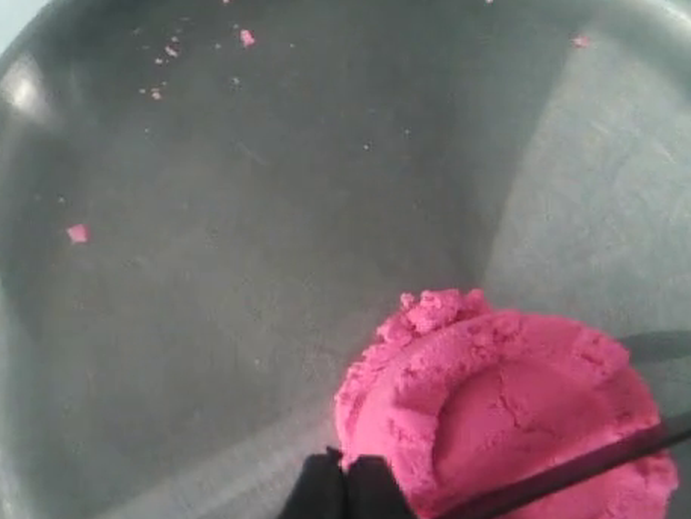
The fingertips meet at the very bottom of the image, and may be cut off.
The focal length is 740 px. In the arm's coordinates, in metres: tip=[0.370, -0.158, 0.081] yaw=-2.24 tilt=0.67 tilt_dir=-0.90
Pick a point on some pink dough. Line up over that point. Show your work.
Pink dough: pixel (475, 397)
Where the gripper would land: (299, 517)
Error right in the picture ≈ 0.035 m
Error up in the picture ≈ 0.025 m
Picture right, in the arm's axes = (cos(yaw), sin(yaw)) = (cos(-2.24), sin(-2.24)) = (-0.620, -0.784)
Picture up, in the arm's axes = (-sin(yaw), cos(yaw)) = (0.784, -0.620)
Move = error right * picture right + error up * picture up = 0.035 * (-0.620, -0.784) + 0.025 * (0.784, -0.620) = (-0.002, -0.043) m
New position = tip + move = (0.370, -0.158) + (-0.002, -0.043) = (0.368, -0.201) m
Distance to move = sqrt((-0.002)^2 + (-0.043)^2) = 0.043 m
Lined up to begin with (within 0.02 m)? 0.043 >= 0.02, so no
